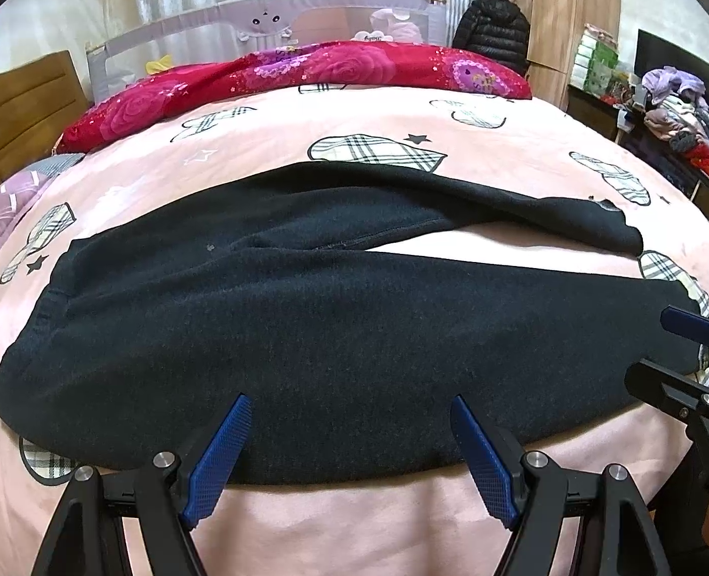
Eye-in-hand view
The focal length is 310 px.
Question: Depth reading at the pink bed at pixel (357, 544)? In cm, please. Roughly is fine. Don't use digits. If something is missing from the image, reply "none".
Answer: twelve centimetres

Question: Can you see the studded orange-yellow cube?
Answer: no

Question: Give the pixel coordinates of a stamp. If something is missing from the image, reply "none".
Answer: none

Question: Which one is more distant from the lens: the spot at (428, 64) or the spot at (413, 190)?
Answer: the spot at (428, 64)

